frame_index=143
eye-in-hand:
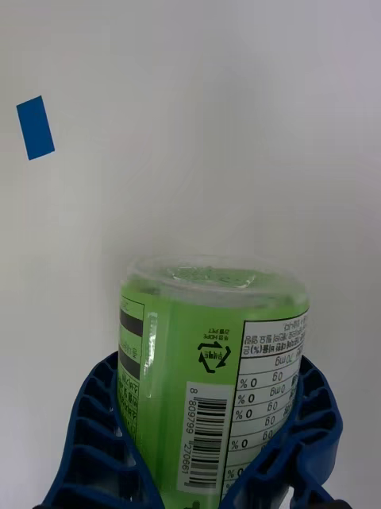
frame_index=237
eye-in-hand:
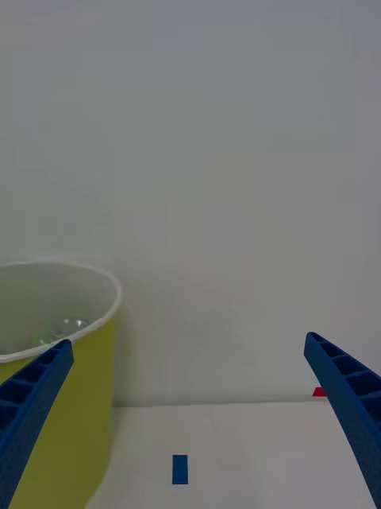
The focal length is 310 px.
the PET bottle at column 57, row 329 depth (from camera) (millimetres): 402
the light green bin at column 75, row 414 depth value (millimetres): 277
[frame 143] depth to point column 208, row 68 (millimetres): 170
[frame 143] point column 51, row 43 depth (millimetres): 186
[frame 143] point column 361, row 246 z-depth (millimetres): 155
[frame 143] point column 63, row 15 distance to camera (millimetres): 185
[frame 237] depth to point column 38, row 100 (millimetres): 324
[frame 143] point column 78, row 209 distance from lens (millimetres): 181
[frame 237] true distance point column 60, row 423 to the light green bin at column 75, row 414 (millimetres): 15
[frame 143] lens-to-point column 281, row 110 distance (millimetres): 163
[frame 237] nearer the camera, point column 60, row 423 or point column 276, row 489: point column 60, row 423
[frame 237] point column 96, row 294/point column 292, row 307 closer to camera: point column 96, row 294
